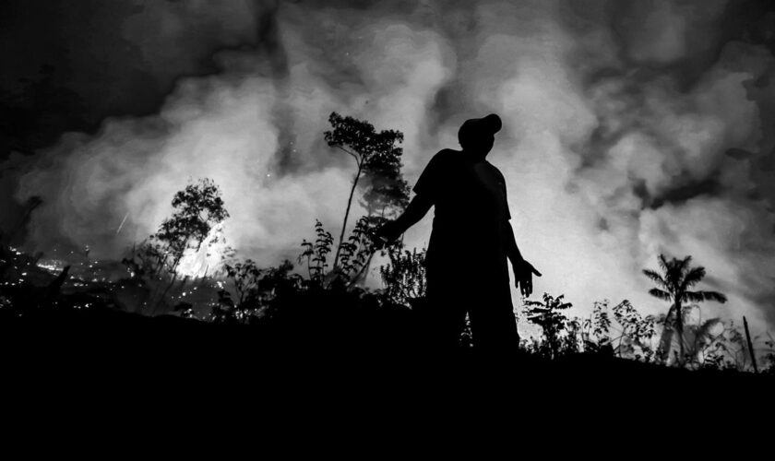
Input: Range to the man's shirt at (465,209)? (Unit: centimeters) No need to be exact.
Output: Roughly 198 centimeters.
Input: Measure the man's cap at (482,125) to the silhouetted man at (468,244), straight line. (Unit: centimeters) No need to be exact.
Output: It's about 74 centimeters.
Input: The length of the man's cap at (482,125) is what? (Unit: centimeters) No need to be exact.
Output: It's 26 centimeters long.
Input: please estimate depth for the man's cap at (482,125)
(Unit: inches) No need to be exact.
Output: 85 inches, roughly.
